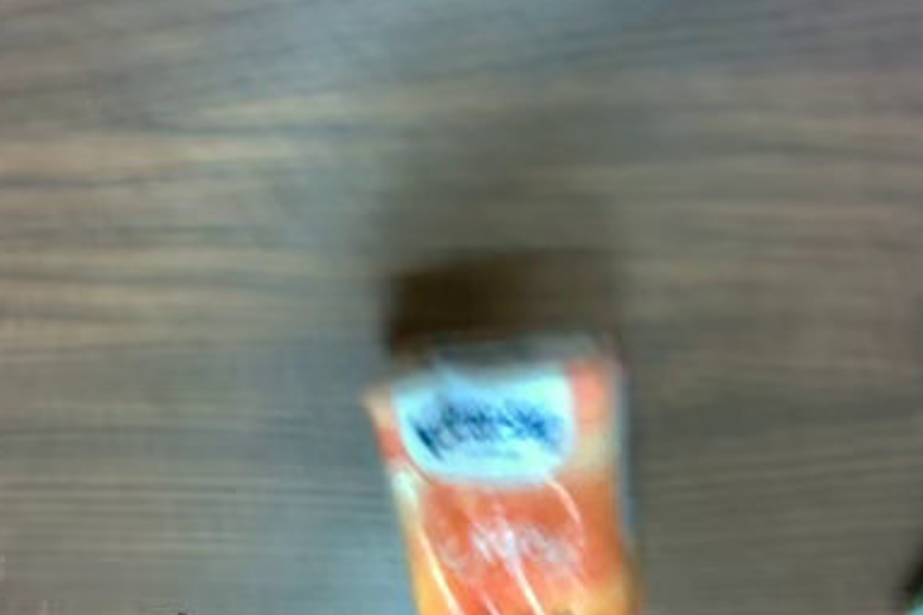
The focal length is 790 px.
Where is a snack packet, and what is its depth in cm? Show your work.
Location: (495, 416)
Edges: (401, 519), (623, 485)
Apparent span = sqrt((623 - 401)^2 + (519 - 485)^2) = 225 px
Physical span: about 4.7 cm
Distance from the camera = focal length * physical span / apparent span = 790 * 4.7 / 225 = 16.5 cm
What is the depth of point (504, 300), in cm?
17.9
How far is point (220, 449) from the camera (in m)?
0.20
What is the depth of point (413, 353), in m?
0.18
